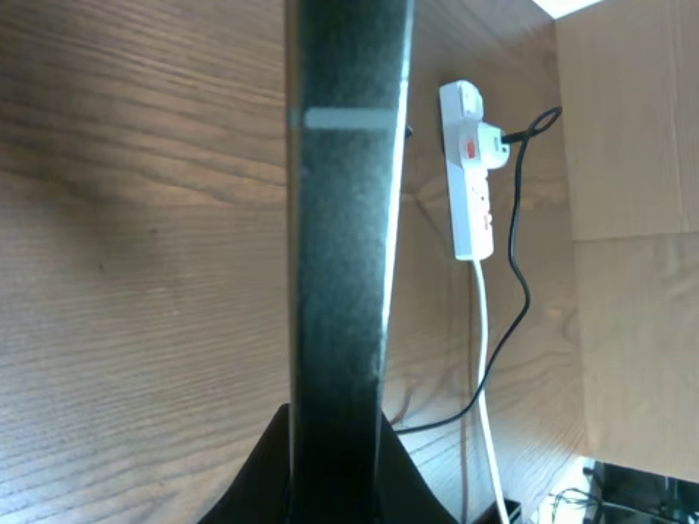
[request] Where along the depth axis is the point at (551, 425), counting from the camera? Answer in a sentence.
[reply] The z-distance from the camera to the point at (551, 425) is 76.3cm.
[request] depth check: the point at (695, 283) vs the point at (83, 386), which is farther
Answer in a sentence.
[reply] Of the point at (695, 283) and the point at (83, 386), the camera is farther from the point at (695, 283).
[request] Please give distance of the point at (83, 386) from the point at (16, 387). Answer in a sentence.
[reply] The direct distance between the point at (83, 386) and the point at (16, 387) works out to 3.2cm.
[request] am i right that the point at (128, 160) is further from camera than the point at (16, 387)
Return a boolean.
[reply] true
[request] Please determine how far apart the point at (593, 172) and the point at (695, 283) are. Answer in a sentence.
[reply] distance from the point at (593, 172) to the point at (695, 283) is roughly 24.3cm
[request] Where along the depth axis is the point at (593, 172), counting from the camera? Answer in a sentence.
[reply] Along the camera's viewing axis, the point at (593, 172) is 85.8cm out.
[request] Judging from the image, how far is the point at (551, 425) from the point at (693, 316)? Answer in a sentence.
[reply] Taking depth into account, the point at (551, 425) and the point at (693, 316) are 29.1cm apart.
